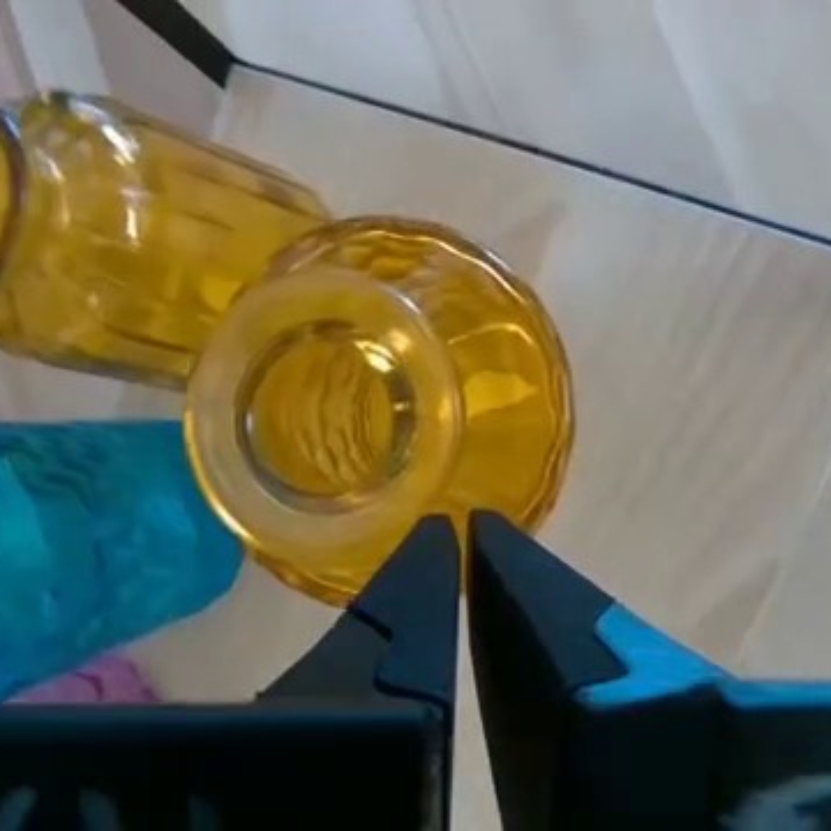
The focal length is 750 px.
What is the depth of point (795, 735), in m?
0.034
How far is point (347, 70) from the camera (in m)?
0.265
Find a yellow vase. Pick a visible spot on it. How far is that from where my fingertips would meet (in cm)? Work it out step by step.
Where the fingertips would meet: at (457, 543), depth ~ 10.9 cm
Yellow vase: at (72, 220), depth ~ 13.1 cm
Forward = object depth - fingertip depth = 13.1 - 10.9 = 2.2 cm
Right of the fingertips ~ -6.6 cm
Down from the fingertips ~ -5.3 cm
Distance = sqrt(forward**2 + right**2 + down**2) = sqrt(2.2**2 + (-6.6)**2 + (-5.3)**2) = 8.7 cm
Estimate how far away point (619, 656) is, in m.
0.064
